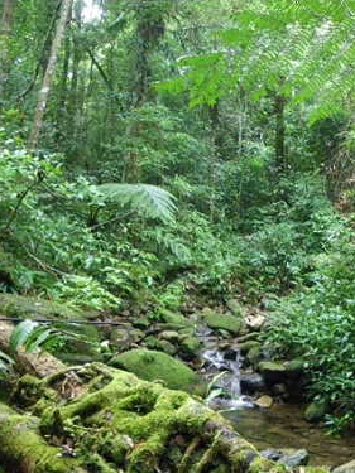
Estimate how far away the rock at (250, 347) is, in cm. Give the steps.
Edges: (240, 351), (261, 343)
Real size: about 35.6 cm
Size in the image = sqrt((261 - 240)^2 + (351 - 343)^2) = 22 px
Focal length: about 490 px
Distance from the camera = focal length * real size / size in the image = 490 * 35.6 / 22 = 792.9 cm
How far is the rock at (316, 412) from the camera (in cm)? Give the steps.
Edges: (304, 411), (326, 411)
Real size: about 24.6 cm
Size in the image = 326 - 304 = 22 px
Distance from the camera = focal length * real size / size in the image = 490 * 24.6 / 22 = 547.9 cm
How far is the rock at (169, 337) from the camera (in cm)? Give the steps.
Edges: (159, 333), (179, 339)
Real size: about 33.2 cm
Size in the image = sqrt((179 - 159)^2 + (339 - 333)^2) = 21 px
Distance from the camera = focal length * real size / size in the image = 490 * 33.2 / 21 = 774.7 cm
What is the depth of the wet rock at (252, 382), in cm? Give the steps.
Edges: (239, 383), (265, 383)
Real size: about 34.9 cm
Size in the image = 265 - 239 = 26 px
Distance from the camera = focal length * real size / size in the image = 490 * 34.9 / 26 = 657.7 cm
